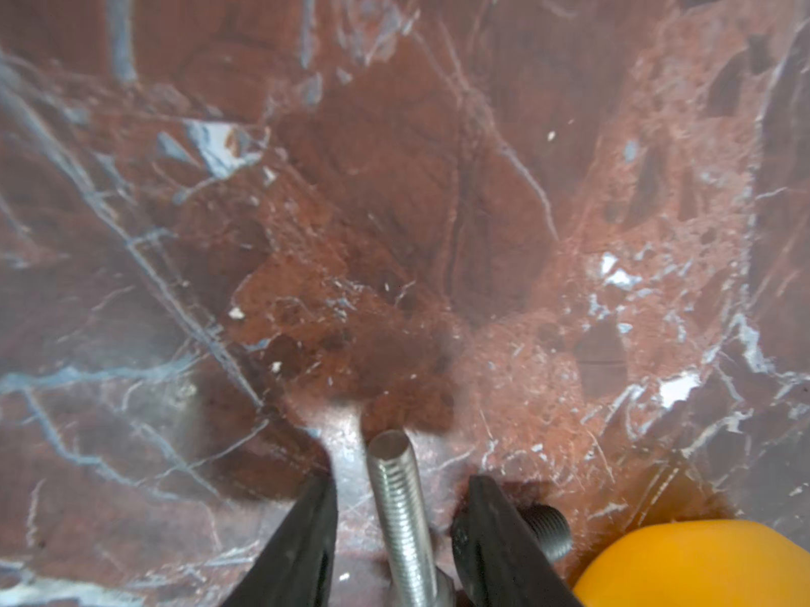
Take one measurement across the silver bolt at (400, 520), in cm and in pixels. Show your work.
Real size ≈ 1.3 cm
Opposite edges: (381, 526), (425, 514)
Size in pixels = √((425 - 381)² + (526 - 514)²) = 46 px
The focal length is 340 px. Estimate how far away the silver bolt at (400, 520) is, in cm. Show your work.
Distance = focal length · real size / size in pixels = 340 · 1.3 / 46 = 9.6 cm
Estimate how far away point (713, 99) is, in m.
0.10
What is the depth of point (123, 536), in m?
0.09
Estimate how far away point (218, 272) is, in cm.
7.4
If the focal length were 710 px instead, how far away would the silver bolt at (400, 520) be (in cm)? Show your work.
Distance = focal length · real size / size in pixels = 710 · 1.3 / 46 = 20.1 cm
